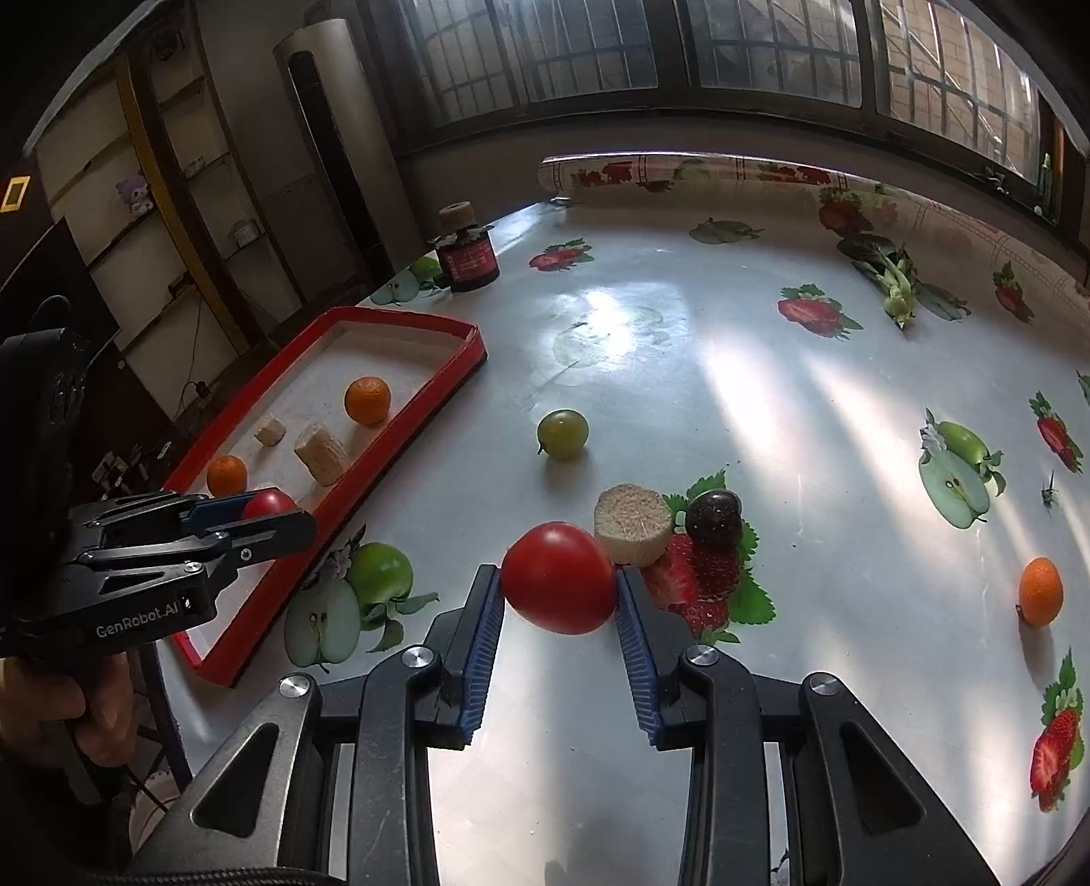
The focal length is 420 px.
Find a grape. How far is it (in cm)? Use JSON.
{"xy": [562, 432], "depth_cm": 22.0}
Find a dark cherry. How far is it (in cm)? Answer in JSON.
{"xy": [713, 515], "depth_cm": 16.8}
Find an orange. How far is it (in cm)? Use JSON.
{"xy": [368, 395], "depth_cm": 26.5}
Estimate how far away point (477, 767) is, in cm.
13.8
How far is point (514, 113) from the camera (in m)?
1.248
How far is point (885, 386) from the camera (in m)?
0.219
